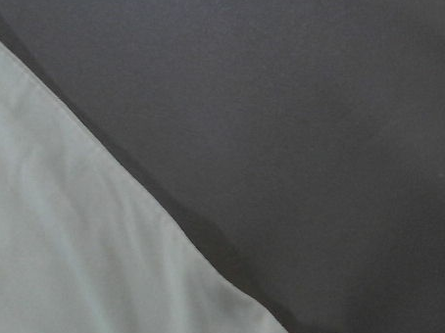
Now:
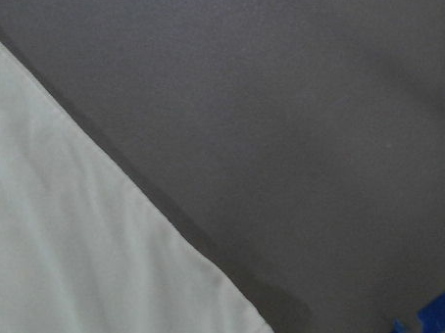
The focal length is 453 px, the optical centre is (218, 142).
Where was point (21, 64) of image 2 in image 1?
[55, 95]
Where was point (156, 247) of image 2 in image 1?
[197, 282]
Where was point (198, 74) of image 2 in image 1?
[235, 102]
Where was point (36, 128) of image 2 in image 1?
[72, 161]
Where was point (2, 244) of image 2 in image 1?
[42, 278]
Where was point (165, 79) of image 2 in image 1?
[200, 108]
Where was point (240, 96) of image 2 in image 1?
[279, 124]
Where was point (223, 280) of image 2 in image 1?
[268, 317]
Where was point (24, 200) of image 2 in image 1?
[62, 234]
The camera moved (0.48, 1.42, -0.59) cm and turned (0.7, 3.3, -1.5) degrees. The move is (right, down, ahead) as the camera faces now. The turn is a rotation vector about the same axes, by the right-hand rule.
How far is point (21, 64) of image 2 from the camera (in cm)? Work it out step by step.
In image 1: (55, 95)
Lens distortion: small
Without the rotation = (55, 95) rotated by (-0.7, -3.3, 1.5) degrees = (26, 95)
Parallax in y = 95 - 64 = 31 px
Pixels from centre = 95 - 142 = -47 px
Depth = (focal length * move down - pixels from centre * move ahead) / parallax = (453 * 1.42 - (-47) * (-0.59)) / 31 = (643.26 - 27.73) / 31 = 615.53 / 31 = 19.9 cm
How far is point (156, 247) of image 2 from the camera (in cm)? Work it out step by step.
In image 1: (197, 282)
Lens distortion: small
Without the rotation = (197, 282) rotated by (-0.7, -3.3, 1.5) degrees = (167, 288)
Parallax in y = 288 - 247 = 41 px
Pixels from centre = 288 - 142 = 146 px
Depth = (focal length * move down - pixels from centre * move ahead) / parallax = (453 * 1.42 - 146 * (-0.59)) / 41 = (643.26 - (-86.14)) / 41 = 729.4 / 41 = 17.8 cm
